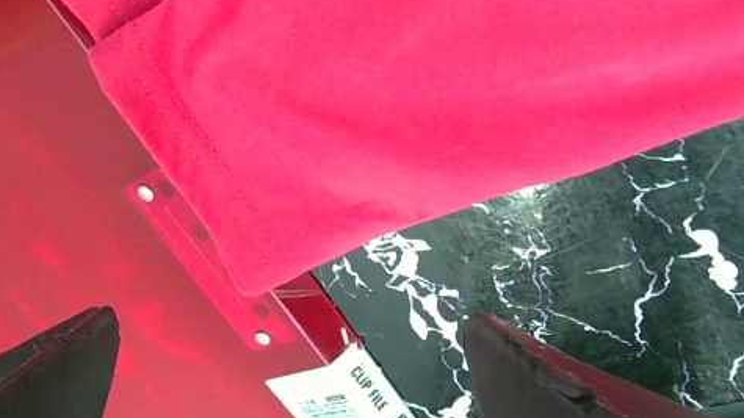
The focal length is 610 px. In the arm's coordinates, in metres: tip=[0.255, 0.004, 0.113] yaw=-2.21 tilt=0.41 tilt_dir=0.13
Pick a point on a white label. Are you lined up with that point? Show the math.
White label: at (357, 406)
Going straight down, the gripper lands at: (366, 166)
Offset right in the picture ≈ 0.006 m
Offset up in the picture ≈ -0.127 m
Picture right, in the arm's axes = (cos(yaw), sin(yaw)) = (cos(-2.21), sin(-2.21)) = (-0.597, -0.803)
Picture up, in the arm's axes = (-sin(yaw), cos(yaw)) = (0.803, -0.597)
Move = offset right × picture right + offset up × picture up = 0.006 × (-0.597, -0.803) + (-0.127) × (0.803, -0.597) = (-0.106, 0.071) m
New position = tip + move = (0.255, 0.004) + (-0.106, 0.071) = (0.149, 0.075) m
Length of the move = √((-0.106)² + 0.071²) = 0.128 m
Lined up (within 0.02 m)? 0.128 ≥ 0.02, so no
